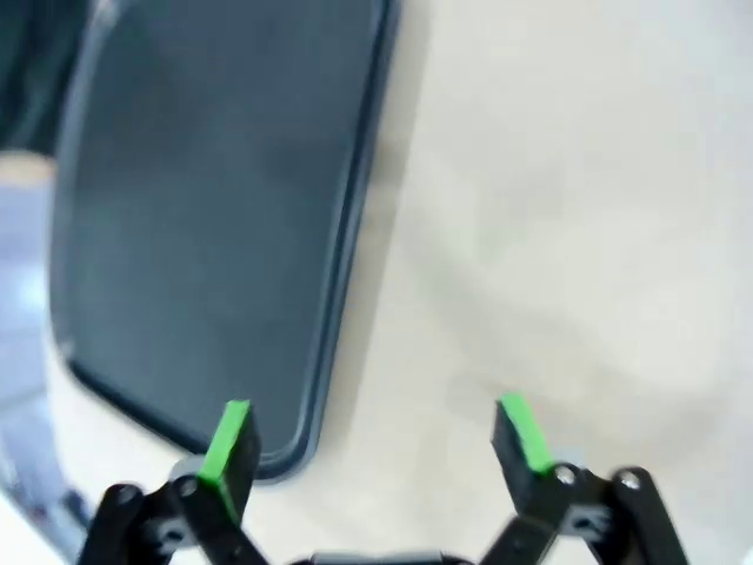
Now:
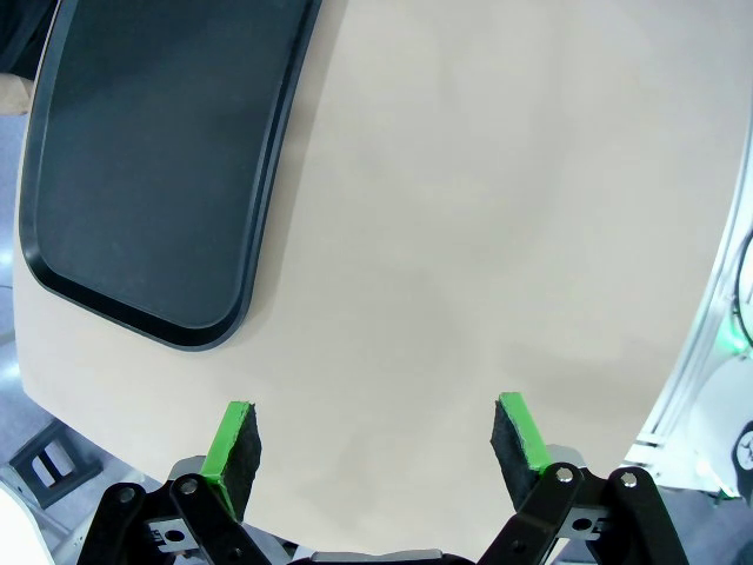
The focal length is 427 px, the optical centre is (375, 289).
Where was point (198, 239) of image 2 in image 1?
[252, 362]
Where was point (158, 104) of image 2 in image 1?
[193, 190]
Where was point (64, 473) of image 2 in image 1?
hidden
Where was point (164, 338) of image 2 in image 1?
hidden
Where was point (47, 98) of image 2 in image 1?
[70, 174]
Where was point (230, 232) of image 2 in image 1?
[291, 358]
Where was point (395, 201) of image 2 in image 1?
[505, 327]
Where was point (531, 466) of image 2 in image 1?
on the gripper
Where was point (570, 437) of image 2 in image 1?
out of view
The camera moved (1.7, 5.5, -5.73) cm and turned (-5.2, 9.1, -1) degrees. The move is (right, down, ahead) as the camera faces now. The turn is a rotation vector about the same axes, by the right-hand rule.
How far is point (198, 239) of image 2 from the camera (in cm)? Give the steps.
In image 1: (252, 362)
Lens distortion: too large to triangulate
Depth ≈ 28.4 cm
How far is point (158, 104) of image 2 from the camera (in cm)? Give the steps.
In image 1: (193, 190)
Lens distortion: too large to triangulate
Depth ≈ 26.5 cm
